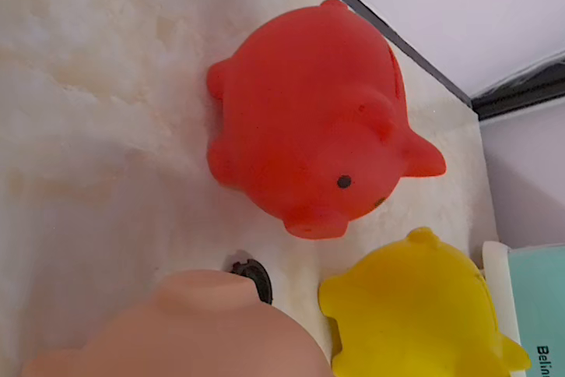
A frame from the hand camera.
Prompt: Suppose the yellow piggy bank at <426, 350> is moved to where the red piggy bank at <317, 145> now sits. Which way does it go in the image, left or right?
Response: Left.

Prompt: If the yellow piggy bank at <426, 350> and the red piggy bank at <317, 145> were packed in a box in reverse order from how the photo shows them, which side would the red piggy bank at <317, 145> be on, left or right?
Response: Right.

